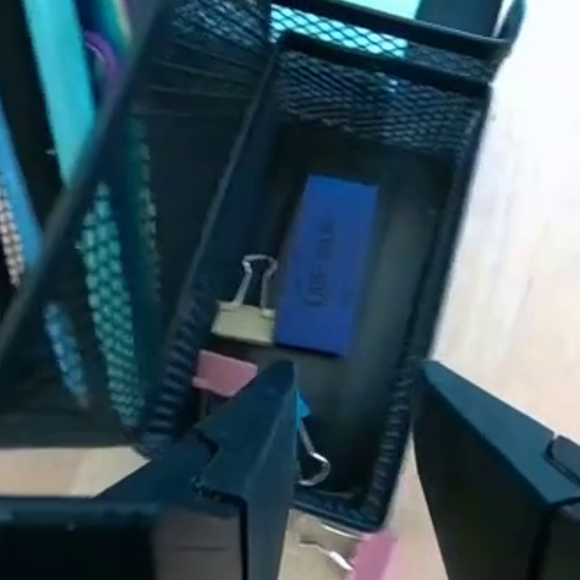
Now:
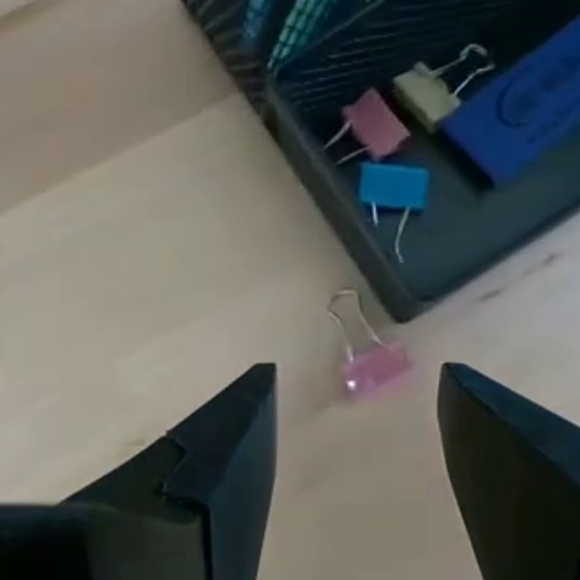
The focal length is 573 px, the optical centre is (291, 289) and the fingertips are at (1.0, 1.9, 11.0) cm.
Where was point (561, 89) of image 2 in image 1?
[334, 251]
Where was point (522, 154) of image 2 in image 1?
[345, 319]
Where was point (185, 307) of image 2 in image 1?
out of view
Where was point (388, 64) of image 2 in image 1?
[201, 324]
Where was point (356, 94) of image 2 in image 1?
[194, 364]
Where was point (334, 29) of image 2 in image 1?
[153, 350]
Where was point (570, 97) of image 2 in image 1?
[346, 253]
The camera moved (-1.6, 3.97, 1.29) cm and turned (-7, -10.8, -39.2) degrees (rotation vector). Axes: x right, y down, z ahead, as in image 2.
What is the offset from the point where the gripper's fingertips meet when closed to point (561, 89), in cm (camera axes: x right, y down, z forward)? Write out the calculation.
Match in image 1: (334, 251)
Lens distortion: small
Corrected for the turn = (334, 251) rotated by (7, 10.8, 39.2) degrees = (477, 257)
Parallax in y = 257 - 89 = 168 px
Pixels from centre = 257 - 289 = -32 px
Depth = (focal length · move down - pixels from centre · move ahead) / parallax = (573 · 3.97 - (-32) · 1.29) / 168 = (2274.81 - (-41.28)) / 168 = 2316.09 / 168 = 13.8 cm
Right of the camera = (x - centre x) · depth / focal length = (561 - 291) · 13.8 / 573 = 6.5 cm
Down from the camera = (y - centre y) · depth / focal length = (89 - 289) · 13.8 / 573 = -4.8 cm
Offset = (right, down, depth) - fingertips = (6.5, -4.8, 13.8) - (1.0, 1.9, 11.0) = (5.5, -6.7, 2.8) cm
Between the fingers? no
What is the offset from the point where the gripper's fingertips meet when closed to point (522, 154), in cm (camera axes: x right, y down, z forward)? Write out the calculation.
Match in image 1: (345, 319)
Lens distortion: small
Corrected for the turn = (345, 319) rotated by (7, 10.8, 39.2) degrees = (439, 319)
Parallax in y = 319 - 154 = 165 px
Pixels from centre = 319 - 289 = 30 px
Depth = (focal length · move down - pixels from centre · move ahead) / parallax = (573 · 3.97 - 30 · 1.29) / 165 = (2274.81 - 38.7) / 165 = 2236.11 / 165 = 13.6 cm
Right of the camera = (x - centre x) · depth / focal length = (522 - 291) · 13.6 / 573 = 5.5 cm
Down from the camera = (y - centre y) · depth / focal length = (154 - 289) · 13.6 / 573 = -3.2 cm
Offset = (right, down, depth) - fingertips = (5.5, -3.2, 13.6) - (1.0, 1.9, 11.0) = (4.5, -5.1, 2.6) cm
Between the fingers? no
